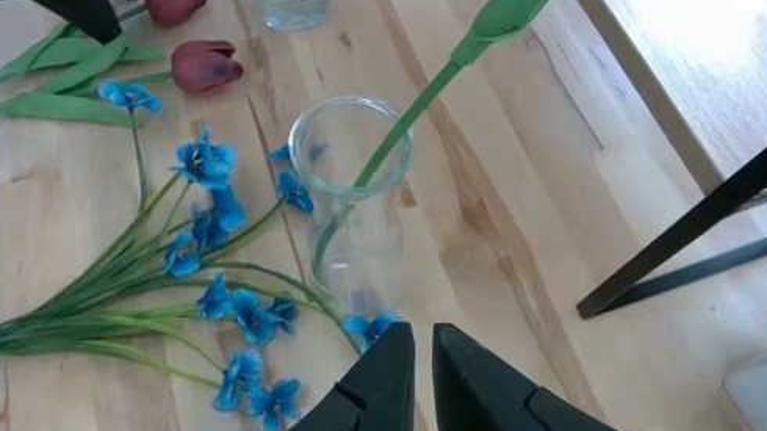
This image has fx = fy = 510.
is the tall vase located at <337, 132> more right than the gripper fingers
no
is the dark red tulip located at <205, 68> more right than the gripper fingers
no
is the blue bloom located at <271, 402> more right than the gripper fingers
no
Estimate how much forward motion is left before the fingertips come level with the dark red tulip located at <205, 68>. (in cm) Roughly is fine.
27 cm
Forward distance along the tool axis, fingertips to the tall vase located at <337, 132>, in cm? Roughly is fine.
11 cm
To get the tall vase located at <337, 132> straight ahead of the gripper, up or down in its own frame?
up
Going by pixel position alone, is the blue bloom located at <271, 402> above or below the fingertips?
below
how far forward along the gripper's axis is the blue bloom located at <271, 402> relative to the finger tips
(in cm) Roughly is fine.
13 cm
